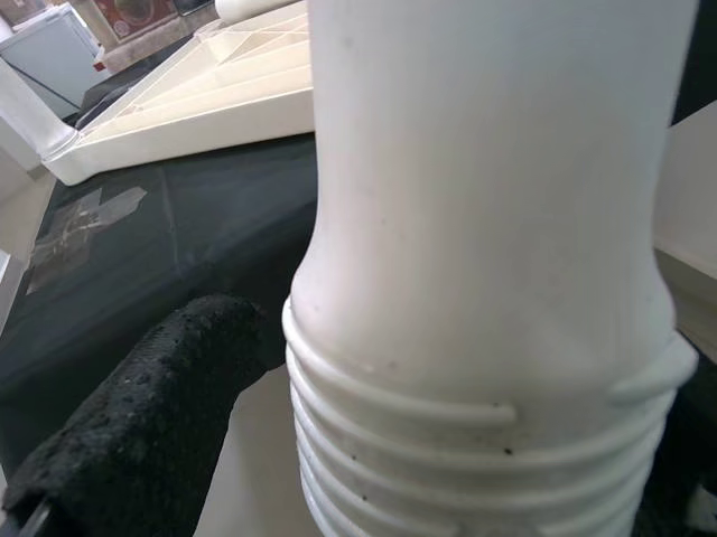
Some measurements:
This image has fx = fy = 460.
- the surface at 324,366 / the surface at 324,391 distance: 0.3 centimetres
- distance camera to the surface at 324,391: 6.2 centimetres
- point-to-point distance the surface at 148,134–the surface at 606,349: 48.3 centimetres
